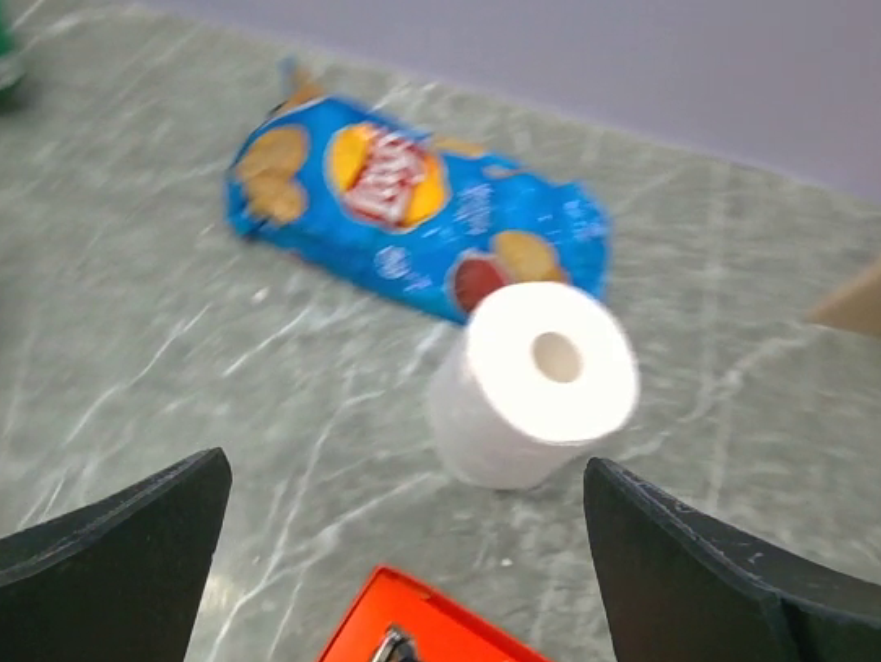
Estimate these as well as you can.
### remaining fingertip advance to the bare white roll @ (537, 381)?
16.5 centimeters

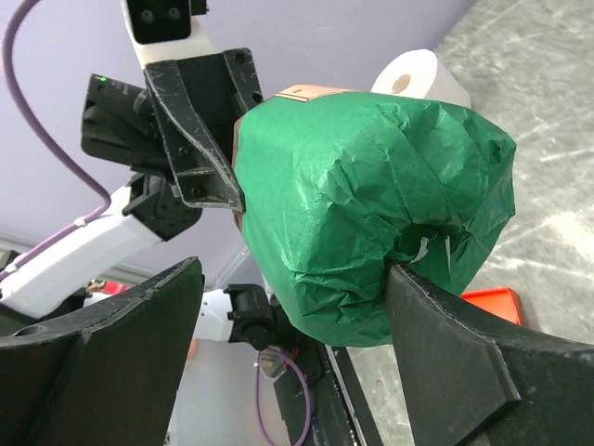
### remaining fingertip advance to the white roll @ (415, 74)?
39.9 centimeters

